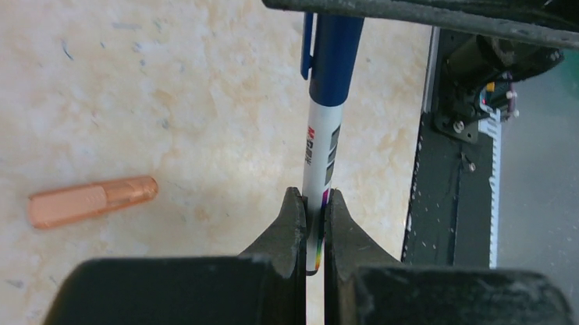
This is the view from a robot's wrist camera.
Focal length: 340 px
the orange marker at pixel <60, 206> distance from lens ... 244 millimetres.
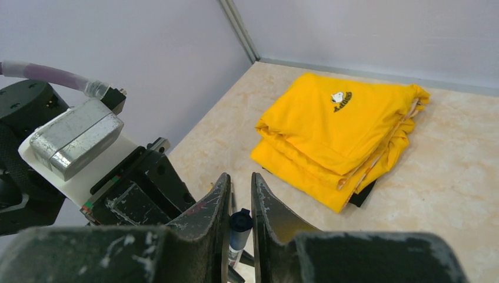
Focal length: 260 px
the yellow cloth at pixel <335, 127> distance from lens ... 514 millimetres.
